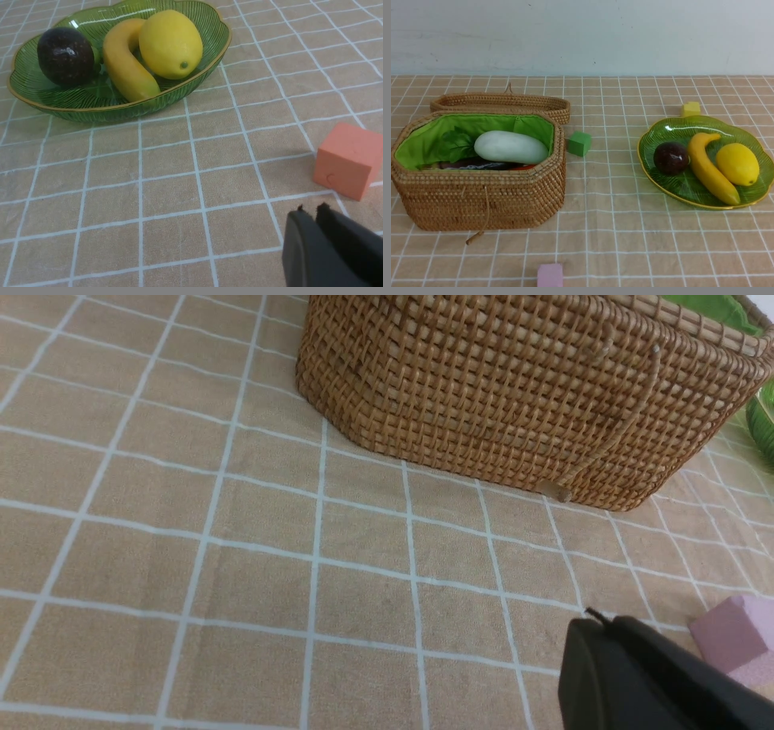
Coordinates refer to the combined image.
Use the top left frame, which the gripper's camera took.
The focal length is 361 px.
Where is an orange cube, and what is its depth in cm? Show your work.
Position in the image: (349, 159)
Edge pixels: (336, 191), (361, 128)
Apparent size = √((361 - 336)² + (191 - 128)²) = 68 px
True size ≈ 4.8 cm
Distance from the camera = focal length · true size / apparent size = 361 · 4.8 / 68 = 25.5 cm
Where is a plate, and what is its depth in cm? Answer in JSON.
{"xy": [26, 96], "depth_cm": 38.6}
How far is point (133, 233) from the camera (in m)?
0.268
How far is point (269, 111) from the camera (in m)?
0.342
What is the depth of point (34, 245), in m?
0.275
